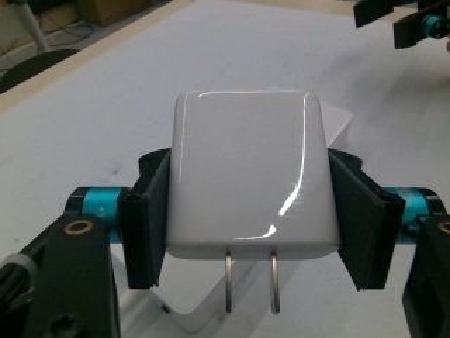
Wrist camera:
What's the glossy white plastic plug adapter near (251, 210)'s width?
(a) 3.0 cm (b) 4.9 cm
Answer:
b
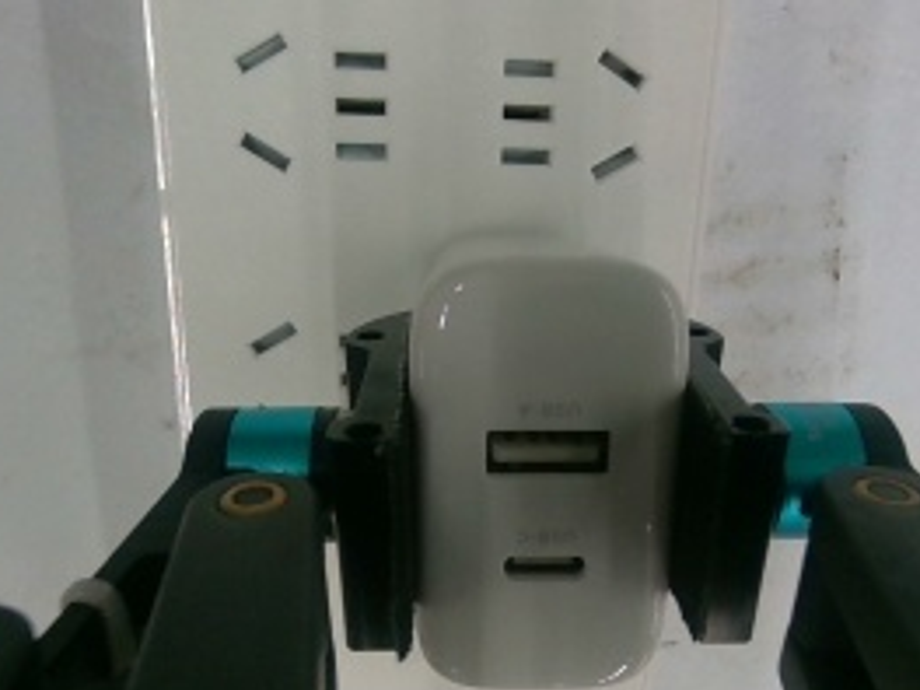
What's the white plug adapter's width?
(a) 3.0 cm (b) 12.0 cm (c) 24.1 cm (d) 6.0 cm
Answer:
a
